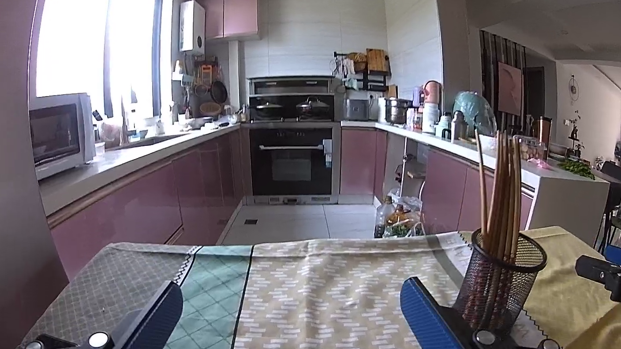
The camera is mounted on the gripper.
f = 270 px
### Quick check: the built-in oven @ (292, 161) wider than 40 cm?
Yes.

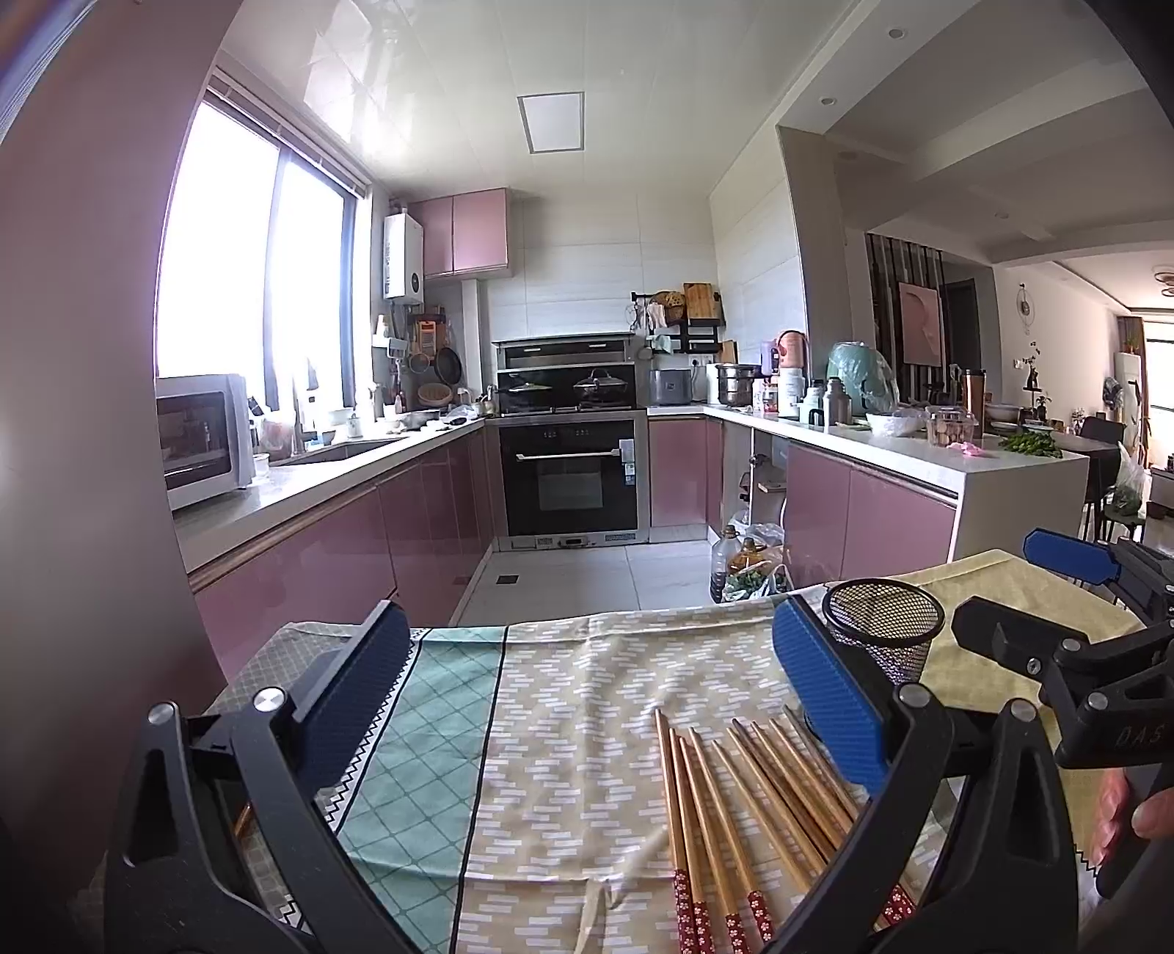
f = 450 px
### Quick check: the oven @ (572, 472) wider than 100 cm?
No.

